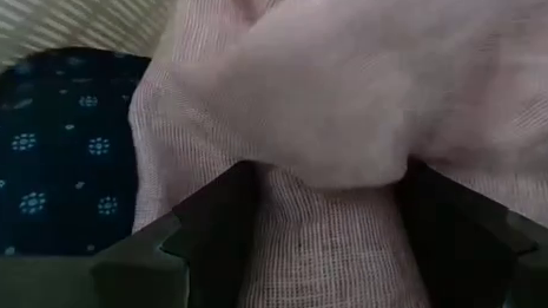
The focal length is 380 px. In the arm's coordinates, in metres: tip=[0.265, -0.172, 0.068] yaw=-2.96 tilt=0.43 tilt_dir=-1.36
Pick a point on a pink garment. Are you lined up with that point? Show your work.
Pink garment: at (309, 156)
Going straight down, the gripper lands at: (326, 180)
Gap right in the image: about -0.006 m
Gap up in the image: about 0.008 m
Image right, in the arm's axes = (cos(yaw), sin(yaw)) = (cos(-2.96), sin(-2.96)) = (-0.984, -0.181)
Image up, in the arm's axes = (-sin(yaw), cos(yaw)) = (0.181, -0.984)
Move = gap right * image right + gap up * image up = -0.006 * (-0.984, -0.181) + 0.008 * (0.181, -0.984) = (0.007, -0.007) m
New position = tip + move = (0.265, -0.172) + (0.007, -0.007) = (0.272, -0.179) m
Length of the move = sqrt(0.007^2 + (-0.007)^2) = 0.010 m
Lined up (within 0.02 m)? 0.010 < 0.02, so yes
